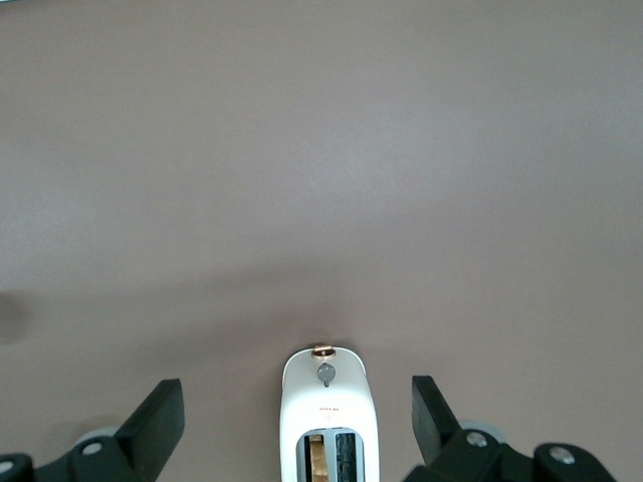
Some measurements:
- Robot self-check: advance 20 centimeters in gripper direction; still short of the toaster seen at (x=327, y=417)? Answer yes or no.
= Yes
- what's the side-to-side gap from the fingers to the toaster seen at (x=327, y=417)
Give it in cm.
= right: 1.8
